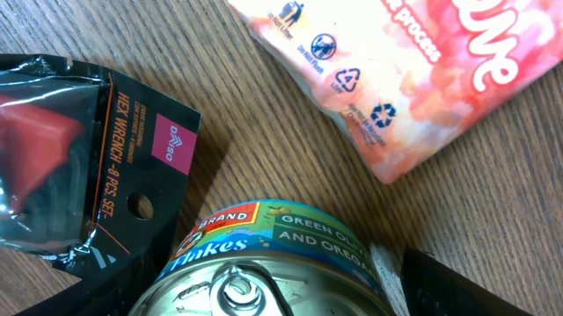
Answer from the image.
Which side of the frame should the packet at pixel (407, 67) be slid toward to align with the gripper?
Answer:
left
Horizontally in the image, is the packet at pixel (407, 67) on the left or the right of the can at pixel (270, 259)?
Answer:
right
To get the can at pixel (270, 259) onto the packet at pixel (407, 67), is the required image direction down or up?
Answer:
up
